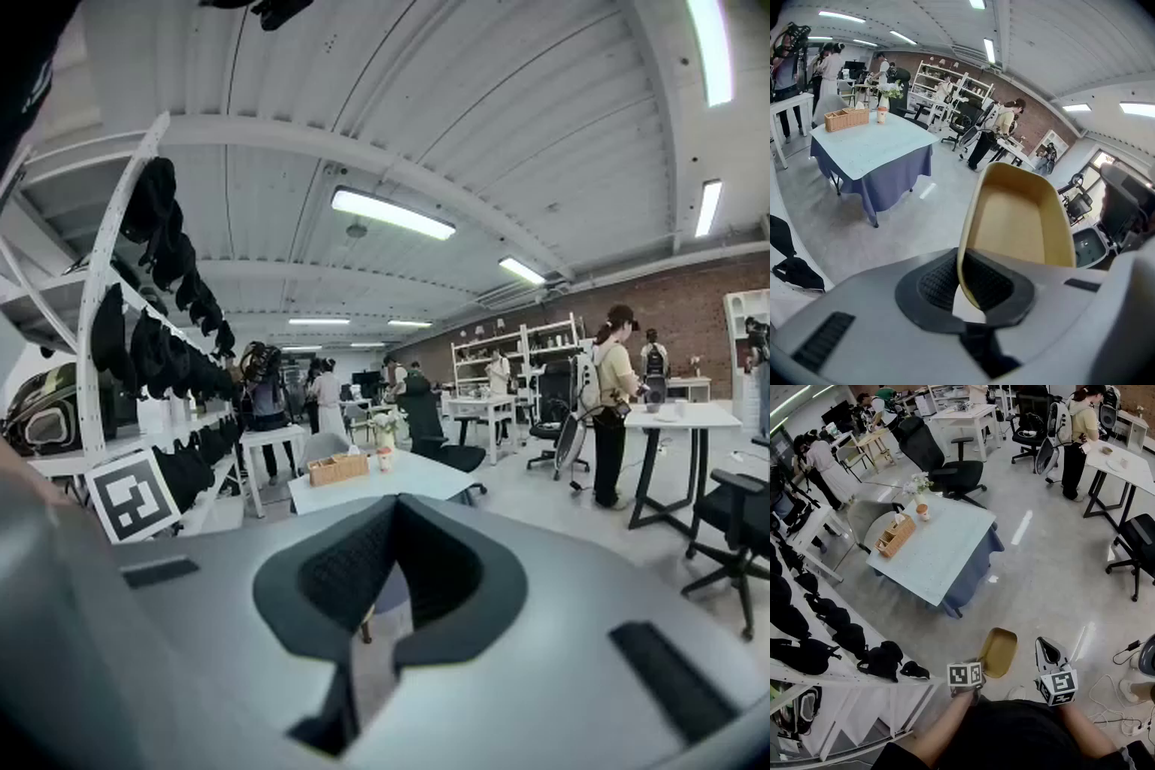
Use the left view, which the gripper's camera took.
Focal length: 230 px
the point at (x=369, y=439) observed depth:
4.494 metres
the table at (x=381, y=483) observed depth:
1.021 metres
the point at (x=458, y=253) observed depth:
2.935 metres
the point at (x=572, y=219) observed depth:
1.844 metres
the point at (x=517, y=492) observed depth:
1.762 metres
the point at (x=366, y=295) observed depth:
4.276 metres
